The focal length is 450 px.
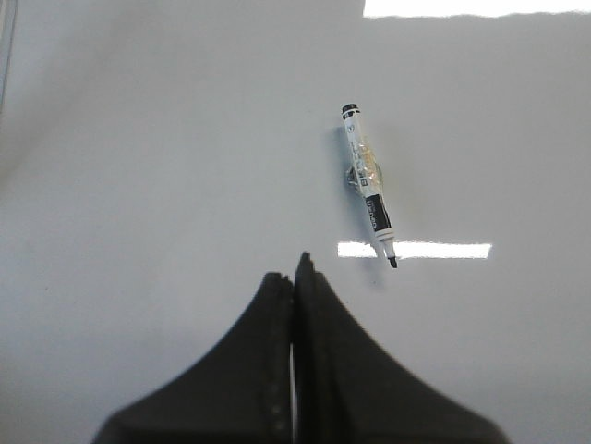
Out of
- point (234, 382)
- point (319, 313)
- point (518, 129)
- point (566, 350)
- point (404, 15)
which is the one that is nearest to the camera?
point (234, 382)

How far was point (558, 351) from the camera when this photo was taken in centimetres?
35.4

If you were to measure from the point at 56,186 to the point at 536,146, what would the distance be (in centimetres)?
41.1

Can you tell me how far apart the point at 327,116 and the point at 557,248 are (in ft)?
0.712

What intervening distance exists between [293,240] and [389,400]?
12.29 inches

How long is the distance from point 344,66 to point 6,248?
12.98 inches

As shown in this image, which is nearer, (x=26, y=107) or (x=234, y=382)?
(x=234, y=382)

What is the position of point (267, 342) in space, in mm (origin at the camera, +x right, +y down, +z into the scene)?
(-5, 26, 84)

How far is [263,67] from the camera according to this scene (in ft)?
1.345

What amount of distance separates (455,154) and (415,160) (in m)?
0.035

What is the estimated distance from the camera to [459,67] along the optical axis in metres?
0.403

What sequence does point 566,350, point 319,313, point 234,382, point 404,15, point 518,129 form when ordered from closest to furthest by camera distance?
1. point 234,382
2. point 319,313
3. point 566,350
4. point 518,129
5. point 404,15

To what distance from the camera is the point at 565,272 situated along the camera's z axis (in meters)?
0.365

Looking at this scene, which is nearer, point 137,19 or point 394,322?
point 394,322

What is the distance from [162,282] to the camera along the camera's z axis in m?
0.373

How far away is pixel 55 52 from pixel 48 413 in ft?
1.025

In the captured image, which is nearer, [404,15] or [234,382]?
[234,382]

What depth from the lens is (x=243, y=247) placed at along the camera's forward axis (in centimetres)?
37.7

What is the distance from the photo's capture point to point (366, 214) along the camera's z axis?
0.379 m

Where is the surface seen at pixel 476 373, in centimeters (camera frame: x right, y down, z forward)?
(13.9, 13.3, 35.3)

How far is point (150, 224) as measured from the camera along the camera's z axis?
1.259ft

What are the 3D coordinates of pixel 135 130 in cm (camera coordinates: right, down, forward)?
(-14.2, -6.2, 40.2)

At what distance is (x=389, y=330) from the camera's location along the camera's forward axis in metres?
0.361
